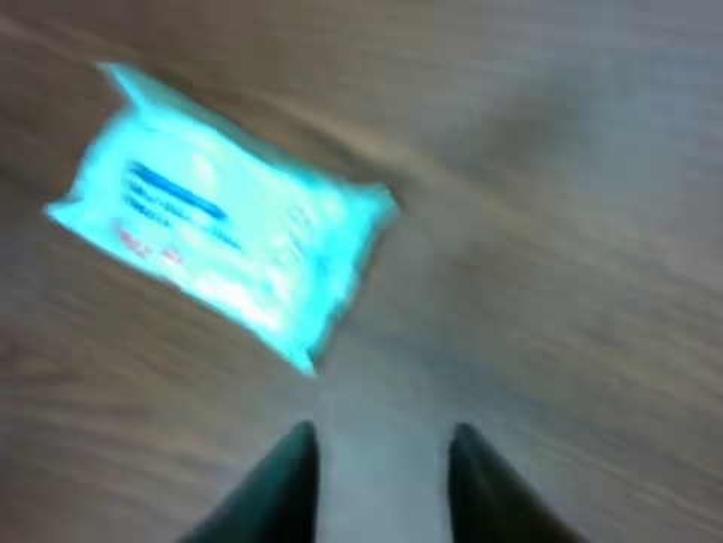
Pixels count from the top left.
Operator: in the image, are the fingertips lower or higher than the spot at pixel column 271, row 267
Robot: Lower
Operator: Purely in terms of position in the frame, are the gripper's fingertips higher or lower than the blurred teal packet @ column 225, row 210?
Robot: Lower
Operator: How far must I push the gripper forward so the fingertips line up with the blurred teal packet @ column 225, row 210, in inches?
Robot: 4.2in
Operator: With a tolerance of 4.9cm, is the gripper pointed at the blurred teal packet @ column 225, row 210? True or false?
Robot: False
